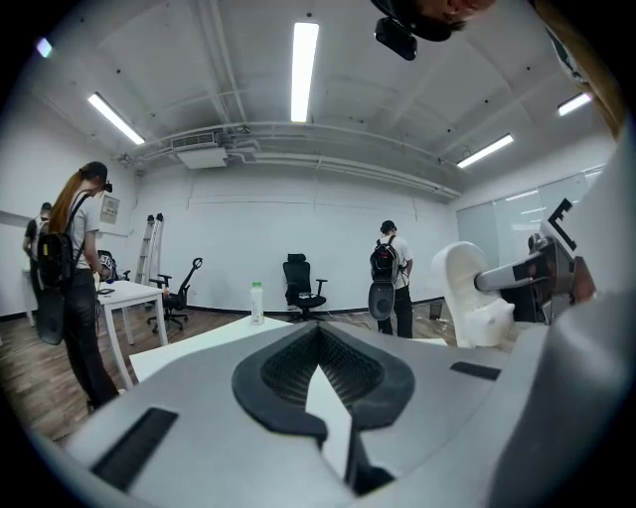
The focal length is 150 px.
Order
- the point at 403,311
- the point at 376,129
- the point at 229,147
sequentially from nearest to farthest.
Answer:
the point at 403,311
the point at 229,147
the point at 376,129

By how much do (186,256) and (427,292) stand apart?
5.368m

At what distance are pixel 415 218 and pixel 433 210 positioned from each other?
0.775m

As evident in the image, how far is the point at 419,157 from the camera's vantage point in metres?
2.606

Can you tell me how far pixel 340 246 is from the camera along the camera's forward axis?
9.366 ft

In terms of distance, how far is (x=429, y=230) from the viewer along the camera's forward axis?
10.608ft

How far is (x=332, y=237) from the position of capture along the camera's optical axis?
284.1 cm

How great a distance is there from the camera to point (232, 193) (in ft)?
8.430

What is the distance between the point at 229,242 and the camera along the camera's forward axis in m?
2.511

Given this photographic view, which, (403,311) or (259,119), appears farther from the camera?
(259,119)

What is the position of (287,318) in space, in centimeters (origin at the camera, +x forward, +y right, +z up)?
(241.8, -50.7, -116.0)

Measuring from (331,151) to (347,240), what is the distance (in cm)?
182.7

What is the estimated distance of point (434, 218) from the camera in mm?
3291

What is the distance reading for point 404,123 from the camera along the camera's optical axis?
222.5 cm

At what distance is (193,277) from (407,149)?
5085 mm

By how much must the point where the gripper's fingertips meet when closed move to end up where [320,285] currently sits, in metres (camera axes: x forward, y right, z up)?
(2.351, 0.046, -0.509)

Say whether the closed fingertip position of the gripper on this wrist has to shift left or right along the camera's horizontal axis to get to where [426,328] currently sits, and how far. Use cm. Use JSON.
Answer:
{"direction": "right", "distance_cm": 169.9}

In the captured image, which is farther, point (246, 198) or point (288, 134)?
point (246, 198)

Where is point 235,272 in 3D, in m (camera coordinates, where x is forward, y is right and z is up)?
(2.501, -1.489, -0.375)

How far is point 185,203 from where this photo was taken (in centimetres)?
238.2

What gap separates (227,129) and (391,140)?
2.732 m

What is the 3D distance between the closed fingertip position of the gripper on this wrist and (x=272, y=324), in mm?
610

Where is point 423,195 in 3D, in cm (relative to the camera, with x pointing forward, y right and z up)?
(329.6, 278.3, 146.3)

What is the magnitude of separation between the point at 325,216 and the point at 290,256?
40.54 inches

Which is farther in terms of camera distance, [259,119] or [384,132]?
[384,132]

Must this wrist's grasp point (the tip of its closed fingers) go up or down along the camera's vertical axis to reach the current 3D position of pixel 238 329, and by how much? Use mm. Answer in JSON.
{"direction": "down", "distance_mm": 257}

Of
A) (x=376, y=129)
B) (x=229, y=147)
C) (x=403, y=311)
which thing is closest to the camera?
(x=403, y=311)
